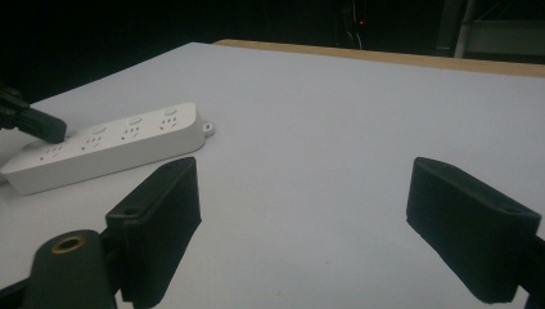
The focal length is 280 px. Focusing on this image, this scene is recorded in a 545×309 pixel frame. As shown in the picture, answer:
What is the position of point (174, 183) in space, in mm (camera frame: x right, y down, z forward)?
(-27, 8, 78)

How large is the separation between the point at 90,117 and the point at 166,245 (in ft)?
1.43

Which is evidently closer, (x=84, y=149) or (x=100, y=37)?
(x=84, y=149)

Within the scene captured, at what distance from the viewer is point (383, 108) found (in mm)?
324

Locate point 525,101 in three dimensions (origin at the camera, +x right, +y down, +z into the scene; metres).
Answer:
(0.270, -0.057, 0.296)

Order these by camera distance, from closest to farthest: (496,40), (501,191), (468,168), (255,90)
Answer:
1. (501,191)
2. (468,168)
3. (255,90)
4. (496,40)

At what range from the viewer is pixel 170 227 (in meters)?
0.07

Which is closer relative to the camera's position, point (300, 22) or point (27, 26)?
point (27, 26)

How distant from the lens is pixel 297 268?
180 millimetres

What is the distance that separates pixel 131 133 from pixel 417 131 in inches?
11.67

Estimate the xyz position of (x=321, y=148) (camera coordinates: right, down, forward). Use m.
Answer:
(0.050, -0.005, 0.278)

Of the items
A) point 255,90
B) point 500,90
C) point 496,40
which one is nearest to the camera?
point 500,90

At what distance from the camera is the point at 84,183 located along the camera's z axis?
0.29m

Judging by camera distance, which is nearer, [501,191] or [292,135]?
[501,191]

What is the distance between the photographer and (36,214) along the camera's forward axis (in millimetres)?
260

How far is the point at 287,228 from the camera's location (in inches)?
8.13

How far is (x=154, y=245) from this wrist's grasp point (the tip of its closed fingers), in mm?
61

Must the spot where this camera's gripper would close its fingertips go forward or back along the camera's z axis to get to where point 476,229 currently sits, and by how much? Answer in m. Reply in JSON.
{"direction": "back", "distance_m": 0.043}

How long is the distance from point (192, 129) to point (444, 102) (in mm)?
283

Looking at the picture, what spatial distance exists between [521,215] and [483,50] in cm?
196.9

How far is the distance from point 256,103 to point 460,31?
1.69m

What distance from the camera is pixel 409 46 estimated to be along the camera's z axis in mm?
1705

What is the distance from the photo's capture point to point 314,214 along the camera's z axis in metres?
0.21

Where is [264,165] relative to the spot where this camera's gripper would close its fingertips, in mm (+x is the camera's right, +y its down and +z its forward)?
(-16, 4, 157)

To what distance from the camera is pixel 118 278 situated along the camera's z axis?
0.199 ft

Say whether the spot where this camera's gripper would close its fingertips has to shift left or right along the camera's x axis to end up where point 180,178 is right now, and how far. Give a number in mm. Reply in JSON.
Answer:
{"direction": "left", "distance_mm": 36}

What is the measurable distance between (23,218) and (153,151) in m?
0.13
